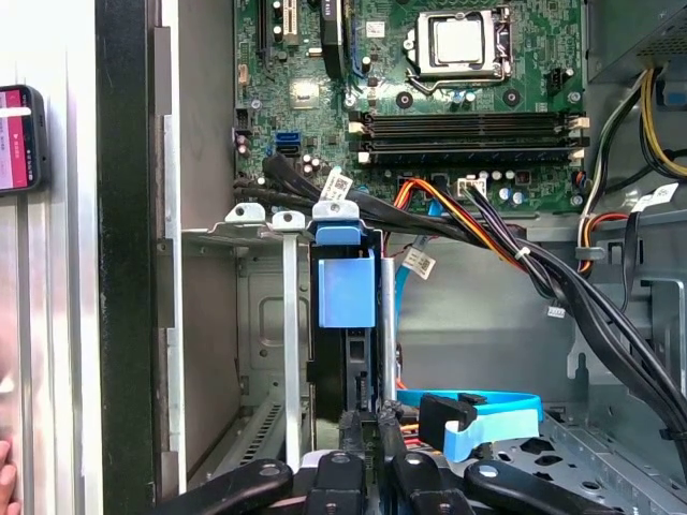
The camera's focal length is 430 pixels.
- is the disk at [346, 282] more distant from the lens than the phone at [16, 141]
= no
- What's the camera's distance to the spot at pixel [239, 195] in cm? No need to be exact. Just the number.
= 28
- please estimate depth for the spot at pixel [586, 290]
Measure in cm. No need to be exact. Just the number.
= 22
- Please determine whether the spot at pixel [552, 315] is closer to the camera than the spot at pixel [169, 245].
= no
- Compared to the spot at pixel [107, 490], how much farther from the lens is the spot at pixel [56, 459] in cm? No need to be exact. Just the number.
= 18
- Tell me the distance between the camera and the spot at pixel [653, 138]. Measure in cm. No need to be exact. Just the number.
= 27
